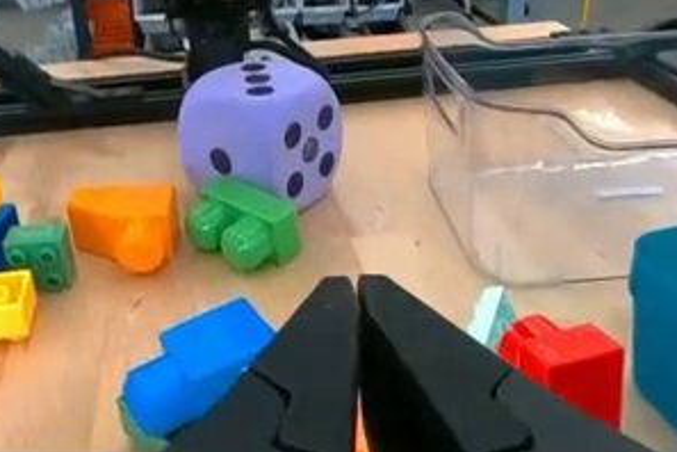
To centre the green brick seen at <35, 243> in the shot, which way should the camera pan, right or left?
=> left
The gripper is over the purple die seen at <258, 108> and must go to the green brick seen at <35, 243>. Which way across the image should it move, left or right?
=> left
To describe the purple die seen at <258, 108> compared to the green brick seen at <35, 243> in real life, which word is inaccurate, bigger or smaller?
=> smaller
